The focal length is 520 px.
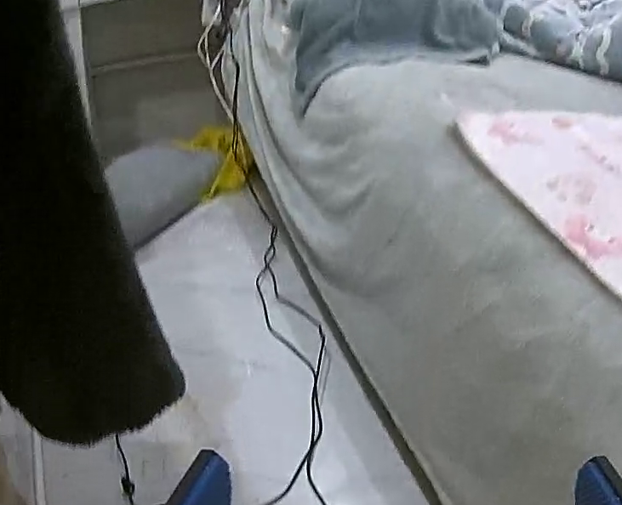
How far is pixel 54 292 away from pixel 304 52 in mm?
700

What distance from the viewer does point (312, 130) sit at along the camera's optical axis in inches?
33.66

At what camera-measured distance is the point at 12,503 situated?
0.955 ft

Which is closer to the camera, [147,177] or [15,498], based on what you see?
[15,498]

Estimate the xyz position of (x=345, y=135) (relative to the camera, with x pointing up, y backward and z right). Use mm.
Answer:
(170, -747, 46)

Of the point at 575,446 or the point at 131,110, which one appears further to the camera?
the point at 131,110

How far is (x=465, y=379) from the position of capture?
0.467 metres

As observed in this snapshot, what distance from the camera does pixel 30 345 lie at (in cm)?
35.4

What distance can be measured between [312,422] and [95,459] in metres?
0.340

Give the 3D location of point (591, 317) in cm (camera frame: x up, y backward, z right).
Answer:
(-4.4, -33.9, 20.3)

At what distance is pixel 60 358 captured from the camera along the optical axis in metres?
0.366

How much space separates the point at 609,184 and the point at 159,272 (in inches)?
34.69

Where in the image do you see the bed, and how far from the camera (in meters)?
(490, 303), 0.435 meters

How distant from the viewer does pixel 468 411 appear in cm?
46.5

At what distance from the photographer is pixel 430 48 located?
2.904ft

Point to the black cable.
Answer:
(311,413)

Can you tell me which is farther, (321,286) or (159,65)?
(159,65)

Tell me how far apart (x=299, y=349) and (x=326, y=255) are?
189 millimetres

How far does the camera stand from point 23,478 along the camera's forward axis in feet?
2.095
